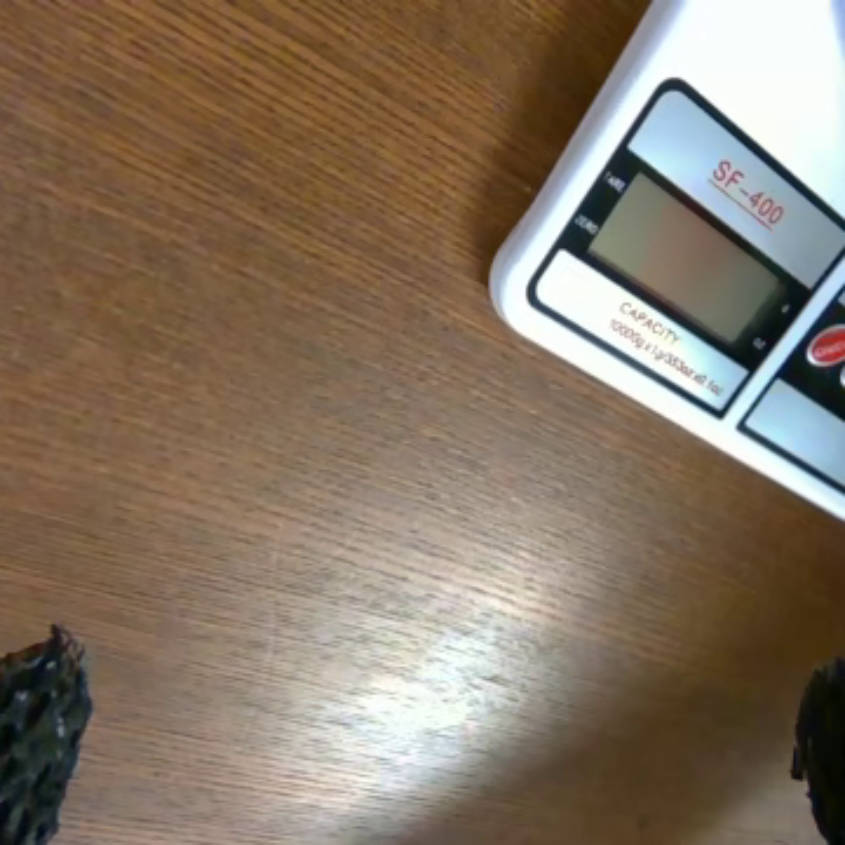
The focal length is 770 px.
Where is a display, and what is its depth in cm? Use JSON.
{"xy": [656, 242], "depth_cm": 17.4}
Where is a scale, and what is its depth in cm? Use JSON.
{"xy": [787, 259], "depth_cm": 18.4}
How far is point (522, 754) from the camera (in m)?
0.24
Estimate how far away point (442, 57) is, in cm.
16.4
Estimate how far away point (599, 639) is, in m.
0.23
